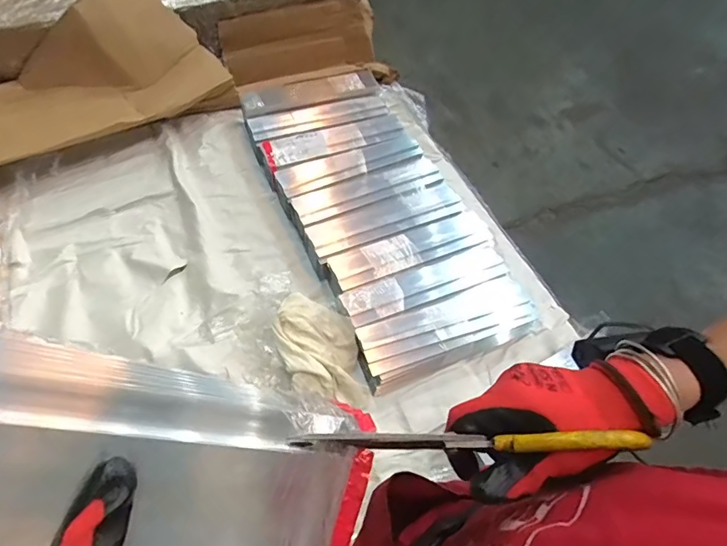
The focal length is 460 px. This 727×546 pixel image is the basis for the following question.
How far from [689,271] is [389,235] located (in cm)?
137.2

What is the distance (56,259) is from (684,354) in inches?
38.15

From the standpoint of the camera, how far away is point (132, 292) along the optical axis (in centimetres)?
85.1

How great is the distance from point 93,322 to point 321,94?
26.81 inches

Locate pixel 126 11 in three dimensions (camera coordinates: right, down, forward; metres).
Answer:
(-0.513, -0.565, 0.999)

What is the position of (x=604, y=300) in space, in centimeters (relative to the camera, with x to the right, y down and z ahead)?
(92.1, 10.4, 176.8)

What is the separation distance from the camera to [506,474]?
0.292 meters

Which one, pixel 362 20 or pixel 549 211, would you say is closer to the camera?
pixel 362 20

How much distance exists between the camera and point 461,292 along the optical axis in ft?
2.725

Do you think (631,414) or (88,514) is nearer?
(88,514)

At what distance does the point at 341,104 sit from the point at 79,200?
59.3 cm

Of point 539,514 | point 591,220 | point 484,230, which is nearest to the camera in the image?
point 539,514

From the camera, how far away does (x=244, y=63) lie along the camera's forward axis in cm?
120.5

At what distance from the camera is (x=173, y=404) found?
0.258 meters

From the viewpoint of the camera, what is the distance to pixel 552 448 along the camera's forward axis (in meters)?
0.282

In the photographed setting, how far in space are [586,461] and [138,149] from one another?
1034 millimetres

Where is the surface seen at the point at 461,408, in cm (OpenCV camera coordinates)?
(6.9, 9.5, 32.4)

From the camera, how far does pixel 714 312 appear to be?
5.543ft

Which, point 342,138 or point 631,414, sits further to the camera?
point 342,138

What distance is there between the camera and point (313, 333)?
30.49 inches

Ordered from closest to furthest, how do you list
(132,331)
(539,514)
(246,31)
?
(539,514), (132,331), (246,31)

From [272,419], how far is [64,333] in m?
0.680

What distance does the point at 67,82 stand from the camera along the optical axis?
1.048m
